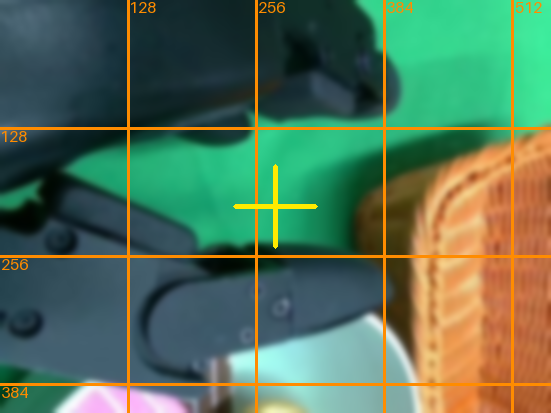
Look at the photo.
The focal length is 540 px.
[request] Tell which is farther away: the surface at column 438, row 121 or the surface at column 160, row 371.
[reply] The surface at column 438, row 121
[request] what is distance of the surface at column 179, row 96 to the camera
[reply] 0.087 meters
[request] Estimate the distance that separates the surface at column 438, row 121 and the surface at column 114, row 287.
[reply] 0.297 meters
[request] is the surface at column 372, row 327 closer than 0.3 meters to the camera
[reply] Yes
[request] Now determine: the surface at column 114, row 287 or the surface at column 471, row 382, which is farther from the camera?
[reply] The surface at column 471, row 382
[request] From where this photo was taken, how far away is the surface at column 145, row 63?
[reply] 0.081 meters
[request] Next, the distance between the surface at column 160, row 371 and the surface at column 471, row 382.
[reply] 0.376 meters
